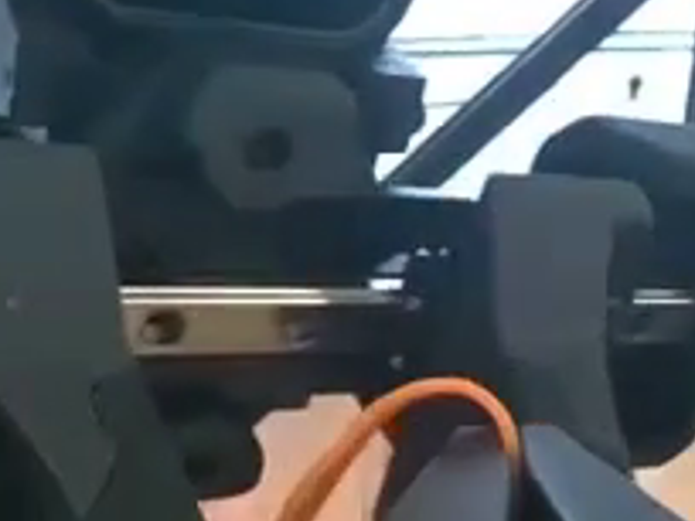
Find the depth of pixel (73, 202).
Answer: Approximately 0.120 m
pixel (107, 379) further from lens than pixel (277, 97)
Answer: No
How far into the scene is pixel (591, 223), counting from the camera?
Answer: Approximately 0.149 m
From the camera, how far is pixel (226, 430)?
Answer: Approximately 0.167 m
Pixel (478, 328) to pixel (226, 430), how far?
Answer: Approximately 0.046 m
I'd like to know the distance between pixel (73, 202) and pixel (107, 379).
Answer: Approximately 0.020 m
